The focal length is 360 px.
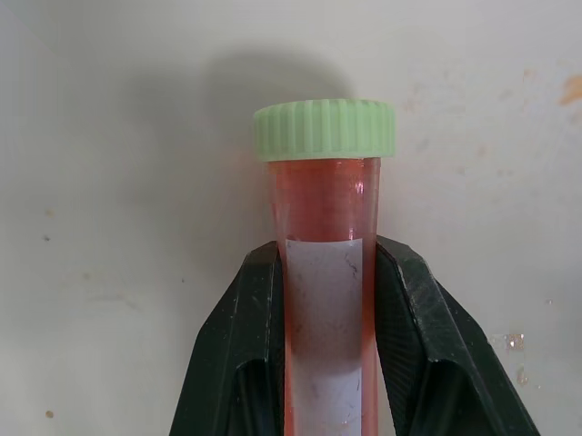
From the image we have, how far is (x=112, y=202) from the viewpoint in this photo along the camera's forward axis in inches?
4.14

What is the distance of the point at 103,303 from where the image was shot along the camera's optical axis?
0.11 meters

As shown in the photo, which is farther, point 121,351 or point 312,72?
point 121,351

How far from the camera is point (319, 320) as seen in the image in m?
0.08

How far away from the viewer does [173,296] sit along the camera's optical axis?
4.37 inches

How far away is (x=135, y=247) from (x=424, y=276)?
8.2 cm

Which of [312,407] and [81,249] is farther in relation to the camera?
[81,249]

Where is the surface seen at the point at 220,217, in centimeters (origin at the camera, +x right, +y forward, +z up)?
(-2.0, 10.4, 0.1)

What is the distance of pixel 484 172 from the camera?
103 millimetres

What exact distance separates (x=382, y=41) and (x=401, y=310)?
0.07 m

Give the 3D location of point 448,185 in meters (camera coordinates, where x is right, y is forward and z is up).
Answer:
(0.045, 0.104, 0.010)

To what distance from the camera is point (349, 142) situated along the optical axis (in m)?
0.07

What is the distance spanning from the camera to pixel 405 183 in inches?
4.06

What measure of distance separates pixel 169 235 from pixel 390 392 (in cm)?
7.2

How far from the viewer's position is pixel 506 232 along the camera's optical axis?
0.11 metres

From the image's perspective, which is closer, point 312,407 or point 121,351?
point 312,407

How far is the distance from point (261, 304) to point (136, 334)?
6.7 centimetres

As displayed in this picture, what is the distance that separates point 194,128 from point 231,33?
0.03m

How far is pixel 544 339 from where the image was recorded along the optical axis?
0.11 meters

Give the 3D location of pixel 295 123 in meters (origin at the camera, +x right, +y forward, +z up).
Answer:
(0.001, 0.073, 0.020)

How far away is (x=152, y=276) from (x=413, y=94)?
0.305ft
